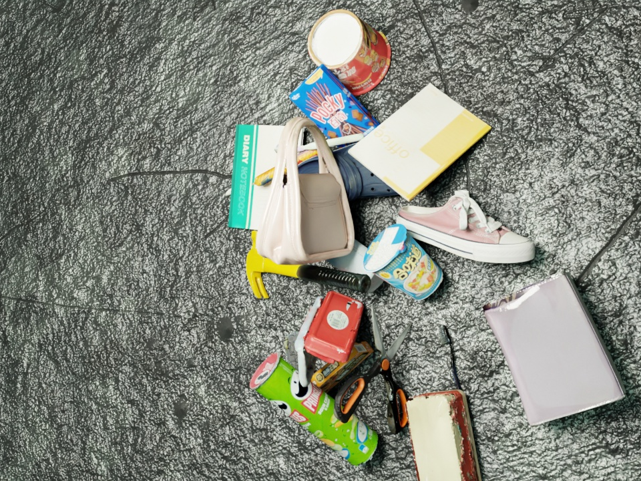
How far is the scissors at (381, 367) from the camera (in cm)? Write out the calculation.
Edges: (377, 320), (338, 418)
True size across the view ≈ 17.5 cm
Apparent size = √((377 - 338)² + (418 - 320)²) = 105 px
Focal length ≈ 610 px
Depth = focal length × true size / apparent size = 610 × 17.5 / 105 = 101.7 cm
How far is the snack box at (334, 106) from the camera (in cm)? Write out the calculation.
Edges: (308, 75), (363, 133)
True size across the view ≈ 14.3 cm
Apparent size = √((363 - 308)² + (133 - 75)²) = 80 px
Depth = focal length × true size / apparent size = 610 × 14.3 / 80 = 109.0 cm
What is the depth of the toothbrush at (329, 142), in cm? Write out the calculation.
Edges: (297, 149), (363, 137)
True size across the view ≈ 12.4 cm
Apparent size = √((363 - 297)² + (149 - 137)²) = 67 px
Depth = focal length × true size / apparent size = 610 × 12.4 / 67 = 112.9 cm
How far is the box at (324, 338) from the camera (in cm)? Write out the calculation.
Edges: (345, 295), (305, 387)
True size across the view ≈ 17.0 cm
Apparent size = √((345 - 305)² + (387 - 295)²) = 100 px
Depth = focal length × true size / apparent size = 610 × 17.0 / 100 = 103.7 cm
